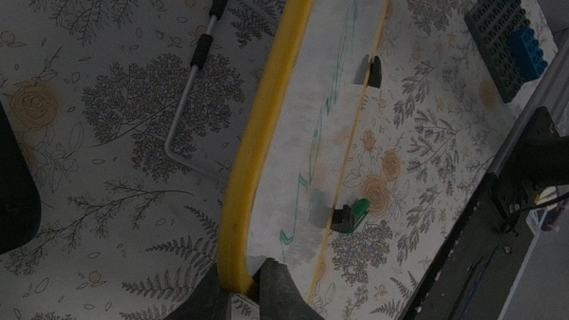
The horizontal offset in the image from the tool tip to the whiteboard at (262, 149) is 0.4 centimetres to the right.
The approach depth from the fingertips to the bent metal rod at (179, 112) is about 19.5 centimetres.
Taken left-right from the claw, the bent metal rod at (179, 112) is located 5.5 centimetres to the left.
